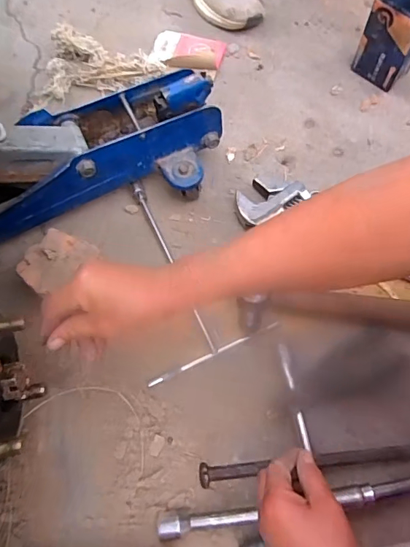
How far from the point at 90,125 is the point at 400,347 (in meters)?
0.499

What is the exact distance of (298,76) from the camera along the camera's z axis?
739 mm

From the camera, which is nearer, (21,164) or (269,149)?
(21,164)

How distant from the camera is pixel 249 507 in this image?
0.502m

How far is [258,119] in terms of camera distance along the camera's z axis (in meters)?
0.710

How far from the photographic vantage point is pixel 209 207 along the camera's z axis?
653 mm

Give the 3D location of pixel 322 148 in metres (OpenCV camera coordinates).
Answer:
(0.180, -0.192, 0.687)

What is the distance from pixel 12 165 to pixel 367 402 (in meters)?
0.514

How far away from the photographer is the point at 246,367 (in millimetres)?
567

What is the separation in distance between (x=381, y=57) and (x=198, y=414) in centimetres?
57.8

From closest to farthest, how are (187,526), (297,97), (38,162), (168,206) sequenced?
(187,526) < (38,162) < (168,206) < (297,97)

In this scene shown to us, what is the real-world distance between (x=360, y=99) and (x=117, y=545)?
0.693 metres

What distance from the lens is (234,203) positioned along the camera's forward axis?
652mm

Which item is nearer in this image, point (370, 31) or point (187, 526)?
point (187, 526)

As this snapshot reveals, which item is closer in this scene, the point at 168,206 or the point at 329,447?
the point at 329,447

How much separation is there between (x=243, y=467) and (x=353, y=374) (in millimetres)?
182

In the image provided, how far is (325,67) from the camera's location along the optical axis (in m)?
0.742

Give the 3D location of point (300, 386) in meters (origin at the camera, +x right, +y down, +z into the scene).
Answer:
(0.114, 0.134, 0.554)

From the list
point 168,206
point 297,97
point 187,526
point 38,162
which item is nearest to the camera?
point 187,526

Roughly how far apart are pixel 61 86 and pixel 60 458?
560mm

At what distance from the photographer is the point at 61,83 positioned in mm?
728

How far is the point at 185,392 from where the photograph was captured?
0.561 metres

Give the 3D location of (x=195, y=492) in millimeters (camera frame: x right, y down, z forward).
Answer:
(-11, 244, 523)
